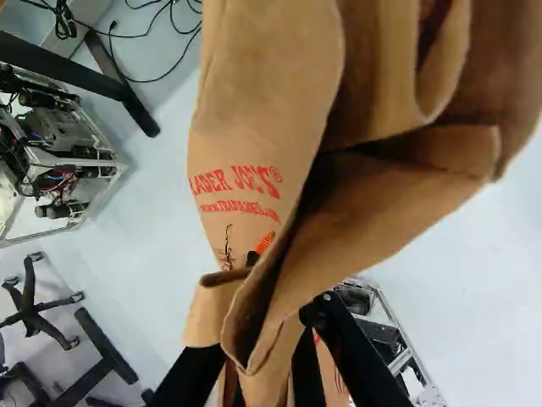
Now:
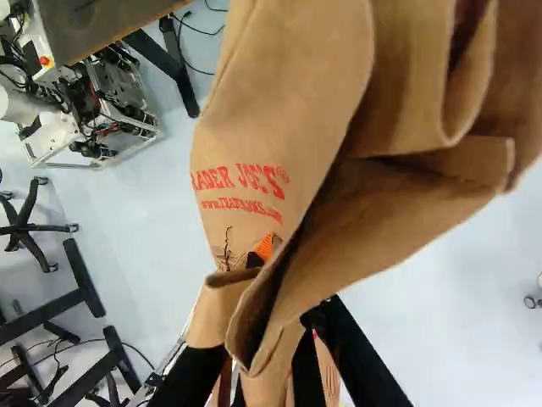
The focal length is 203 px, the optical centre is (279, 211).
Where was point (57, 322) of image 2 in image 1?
[97, 396]
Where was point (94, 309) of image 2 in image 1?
[126, 375]
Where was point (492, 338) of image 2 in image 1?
out of view
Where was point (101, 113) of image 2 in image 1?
[30, 163]
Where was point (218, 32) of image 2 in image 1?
[148, 31]
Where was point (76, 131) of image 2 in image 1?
[15, 194]
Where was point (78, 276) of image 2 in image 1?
[99, 346]
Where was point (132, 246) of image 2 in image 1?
[140, 299]
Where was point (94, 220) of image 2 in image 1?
[95, 283]
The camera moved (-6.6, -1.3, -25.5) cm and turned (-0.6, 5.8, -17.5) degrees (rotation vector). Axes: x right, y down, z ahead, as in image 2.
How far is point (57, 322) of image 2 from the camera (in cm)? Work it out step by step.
Same point in image 1: (97, 396)
Lens distortion: too large to triangulate
Estimated depth ≈ 150.8 cm
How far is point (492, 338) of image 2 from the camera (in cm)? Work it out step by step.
Same point in image 1: out of view, so can't triangulate
Estimated depth ≈ 116.5 cm
